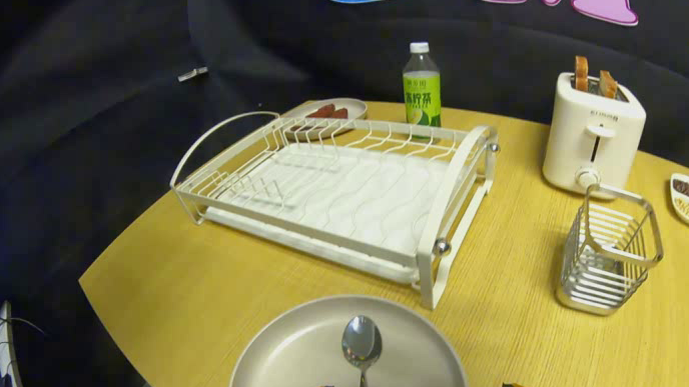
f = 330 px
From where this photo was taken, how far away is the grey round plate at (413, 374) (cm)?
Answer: 21.3
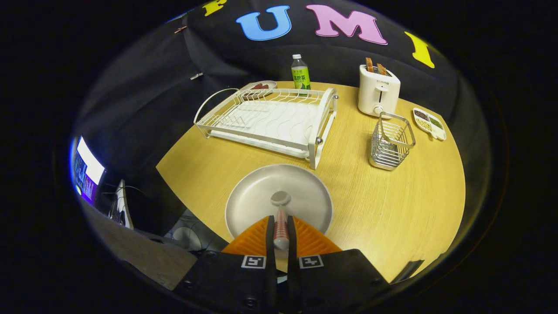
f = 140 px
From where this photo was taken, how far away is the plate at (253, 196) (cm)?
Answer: 26.8
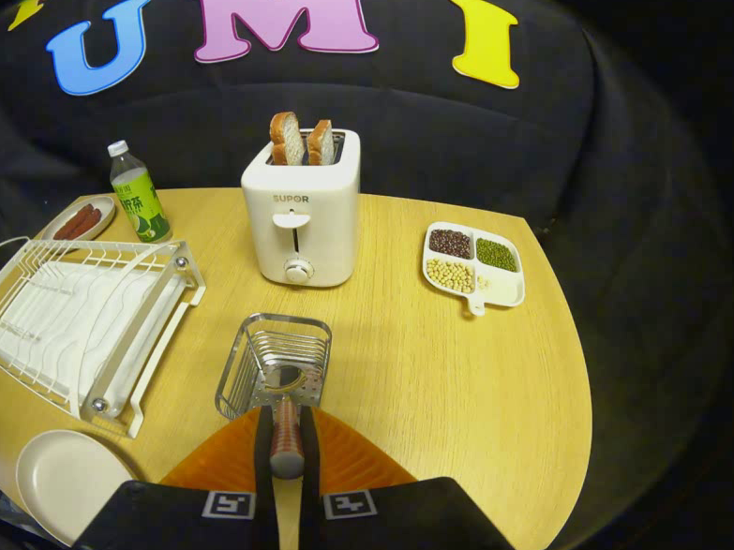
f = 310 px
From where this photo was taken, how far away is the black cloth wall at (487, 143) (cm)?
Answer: 56.7
